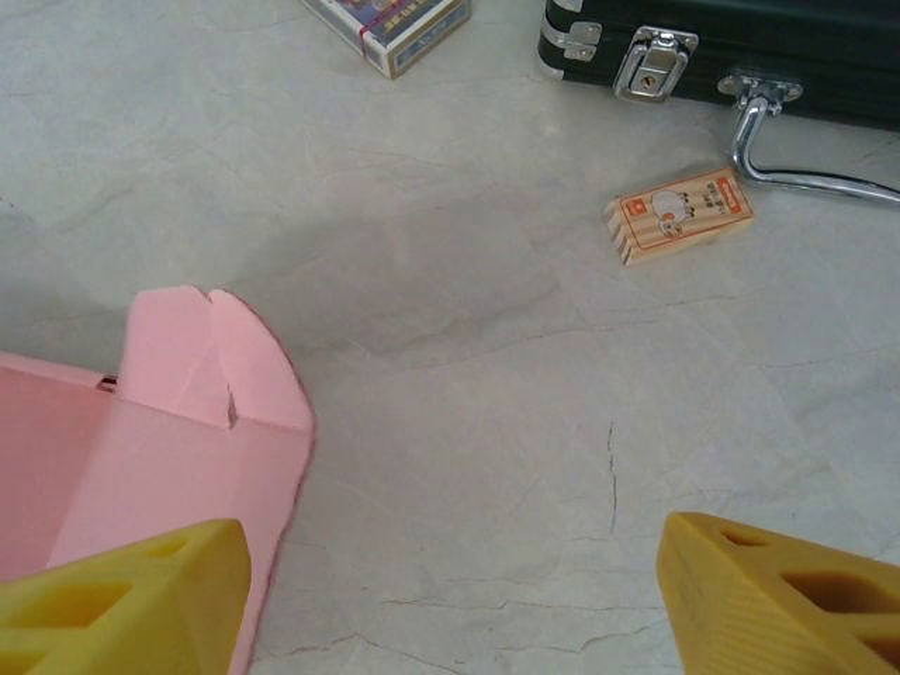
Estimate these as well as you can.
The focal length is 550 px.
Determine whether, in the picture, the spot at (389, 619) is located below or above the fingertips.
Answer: Below.
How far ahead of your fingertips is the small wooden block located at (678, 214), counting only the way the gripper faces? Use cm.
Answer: 18.1 centimeters.
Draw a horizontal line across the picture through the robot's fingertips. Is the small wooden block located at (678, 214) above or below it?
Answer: Above.
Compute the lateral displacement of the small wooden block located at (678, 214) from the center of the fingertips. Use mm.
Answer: Right by 104 millimeters.
